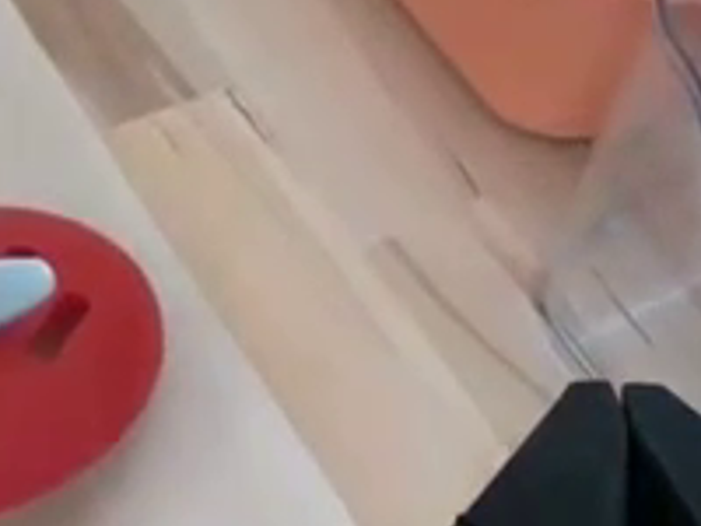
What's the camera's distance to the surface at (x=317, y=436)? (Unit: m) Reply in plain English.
Roughly 0.278 meters.
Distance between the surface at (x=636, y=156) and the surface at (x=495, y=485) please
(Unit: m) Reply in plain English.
About 0.285 meters apart.
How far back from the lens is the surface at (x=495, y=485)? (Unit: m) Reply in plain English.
Looks like 0.081 meters.
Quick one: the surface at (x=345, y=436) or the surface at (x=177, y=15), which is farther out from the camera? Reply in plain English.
It would be the surface at (x=177, y=15).
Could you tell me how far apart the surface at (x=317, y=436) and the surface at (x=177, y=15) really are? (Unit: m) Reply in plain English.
They're about 0.135 meters apart.
